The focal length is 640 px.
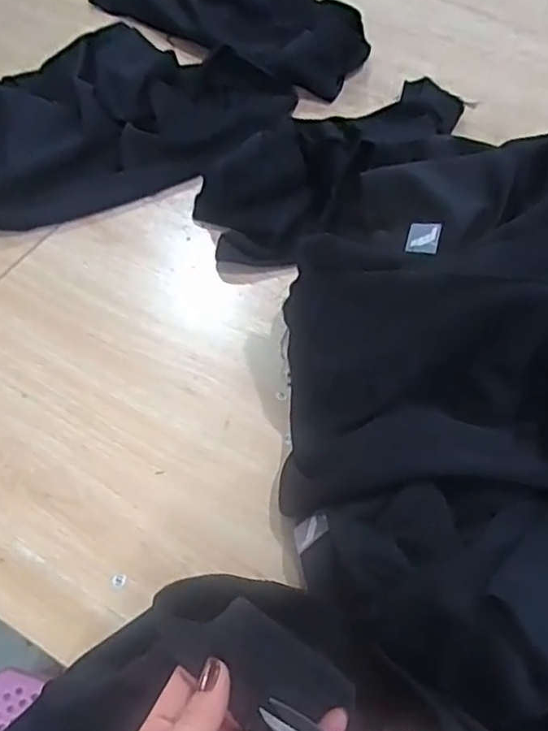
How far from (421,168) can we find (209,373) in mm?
260

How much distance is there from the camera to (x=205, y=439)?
1.865 feet

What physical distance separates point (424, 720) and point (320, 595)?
0.333ft

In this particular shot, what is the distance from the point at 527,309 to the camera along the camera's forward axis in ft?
1.490

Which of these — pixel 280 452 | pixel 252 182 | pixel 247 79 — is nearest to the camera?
pixel 280 452

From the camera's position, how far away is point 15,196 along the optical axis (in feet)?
2.299

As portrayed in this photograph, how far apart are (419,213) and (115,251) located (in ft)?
1.043

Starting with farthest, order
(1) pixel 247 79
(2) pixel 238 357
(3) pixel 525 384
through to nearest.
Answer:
(1) pixel 247 79
(2) pixel 238 357
(3) pixel 525 384

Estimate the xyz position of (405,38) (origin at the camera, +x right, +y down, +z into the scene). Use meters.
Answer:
(0.178, -0.443, 0.915)

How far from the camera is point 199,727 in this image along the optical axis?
264 millimetres

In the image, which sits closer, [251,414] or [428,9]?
[251,414]

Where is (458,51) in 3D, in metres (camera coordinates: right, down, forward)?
(0.245, -0.417, 0.897)

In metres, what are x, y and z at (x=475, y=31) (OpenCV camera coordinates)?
(0.275, -0.456, 0.923)

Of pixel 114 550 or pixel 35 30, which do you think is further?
pixel 35 30

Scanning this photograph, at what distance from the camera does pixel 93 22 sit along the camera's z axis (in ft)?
3.016

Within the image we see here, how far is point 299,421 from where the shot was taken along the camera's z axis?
0.537 metres

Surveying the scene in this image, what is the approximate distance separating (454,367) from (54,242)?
44.6 centimetres

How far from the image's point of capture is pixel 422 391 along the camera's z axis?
0.480 metres

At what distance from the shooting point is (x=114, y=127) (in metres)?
0.741

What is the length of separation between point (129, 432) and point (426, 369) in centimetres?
26.2

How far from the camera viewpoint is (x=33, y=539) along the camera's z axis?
0.503 m

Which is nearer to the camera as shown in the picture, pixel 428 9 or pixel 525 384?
pixel 525 384

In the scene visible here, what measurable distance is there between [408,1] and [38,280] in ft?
2.256
